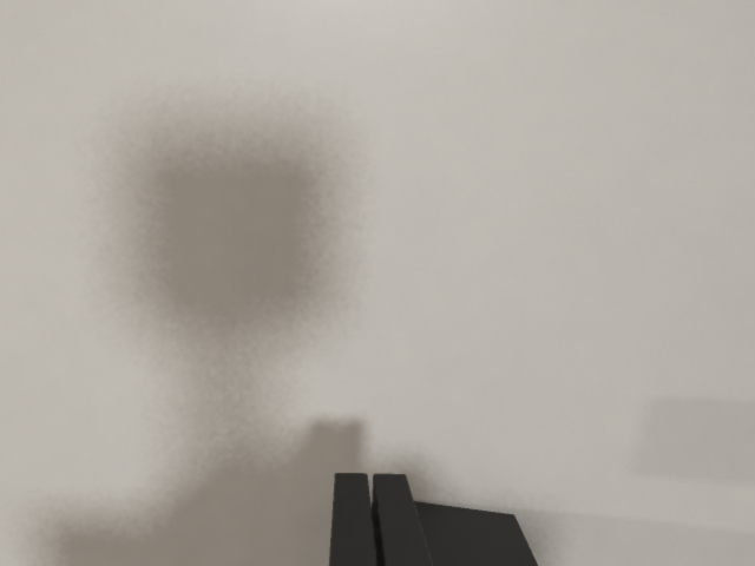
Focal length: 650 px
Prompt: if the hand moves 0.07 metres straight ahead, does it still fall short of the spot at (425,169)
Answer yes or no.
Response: No

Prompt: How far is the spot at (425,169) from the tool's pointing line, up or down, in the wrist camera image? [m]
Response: 0.055 metres up

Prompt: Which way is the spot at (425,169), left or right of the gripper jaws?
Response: Right

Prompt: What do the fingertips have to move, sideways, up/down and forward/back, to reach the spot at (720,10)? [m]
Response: 0.062 metres to the right; 0.083 metres up; 0.037 metres forward

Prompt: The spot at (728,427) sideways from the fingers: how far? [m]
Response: 0.083 metres to the right

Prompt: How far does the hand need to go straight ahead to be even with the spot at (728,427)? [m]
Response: Around 0.037 metres

